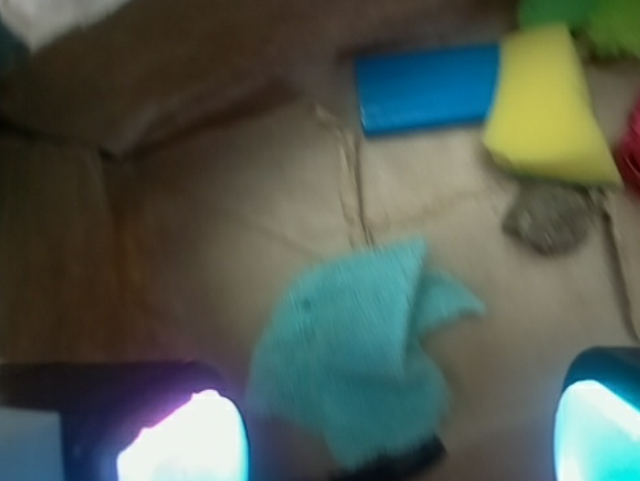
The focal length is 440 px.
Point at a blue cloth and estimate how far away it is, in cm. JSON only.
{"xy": [342, 368], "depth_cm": 15.5}
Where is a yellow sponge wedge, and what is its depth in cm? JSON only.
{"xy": [541, 134], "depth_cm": 15.0}
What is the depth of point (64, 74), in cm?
11.7
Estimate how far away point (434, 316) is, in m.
0.18
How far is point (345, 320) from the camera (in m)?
0.16
